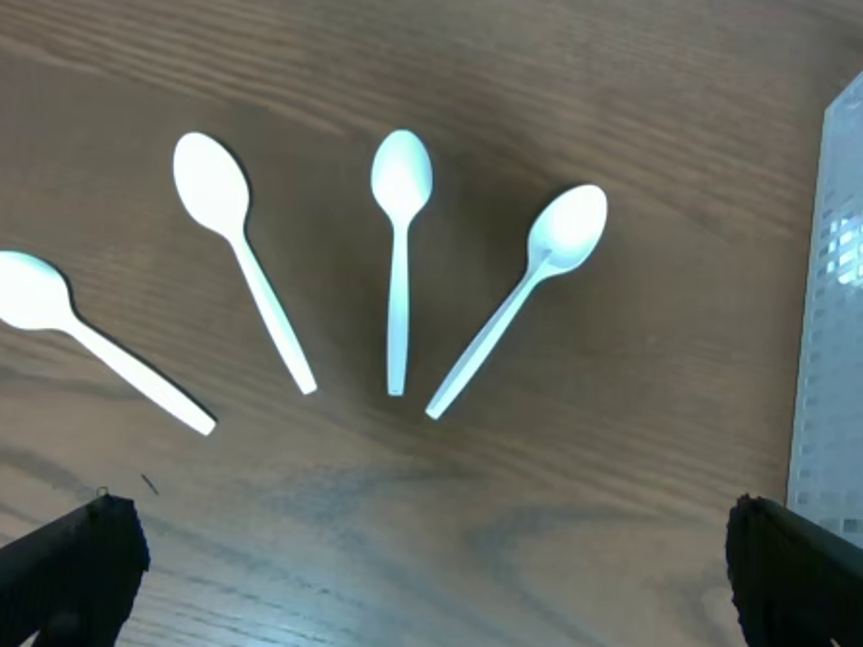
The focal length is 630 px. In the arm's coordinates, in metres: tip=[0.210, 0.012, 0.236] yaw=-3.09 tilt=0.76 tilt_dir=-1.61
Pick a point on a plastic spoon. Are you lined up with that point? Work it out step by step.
Plastic spoon: at (211, 180)
Where the gripper would land if lowered straight down: (386, 514)
Offset right in the picture: about -0.108 m
Offset up in the picture: about 0.184 m
Picture right, in the arm's axes = (cos(yaw), sin(yaw)) = (cos(-3.09), sin(-3.09)) = (-0.999, -0.052)
Picture up, in the arm's axes = (-sin(yaw), cos(yaw)) = (0.052, -0.999)
Move = offset right * picture right + offset up * picture up = -0.108 * (-0.999, -0.052) + 0.184 * (0.052, -0.999) = (0.117, -0.178) m
Target = tip + move = (0.210, 0.012) + (0.117, -0.178) = (0.327, -0.166) m
Length of the move = sqrt(0.117^2 + (-0.178)^2) = 0.213 m
Lined up (within 0.02 m)? 0.213 >= 0.02, so no
